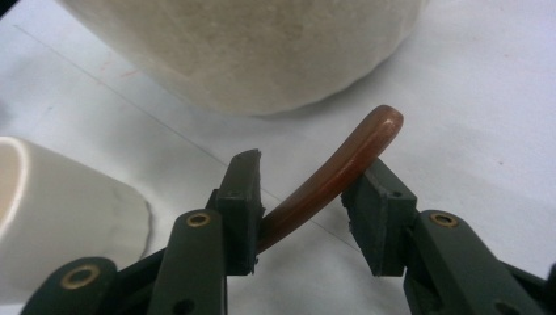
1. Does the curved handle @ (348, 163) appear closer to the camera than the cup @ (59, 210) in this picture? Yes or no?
Yes
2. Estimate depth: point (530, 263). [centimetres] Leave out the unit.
9.8
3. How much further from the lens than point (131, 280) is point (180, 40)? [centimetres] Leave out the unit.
3.2
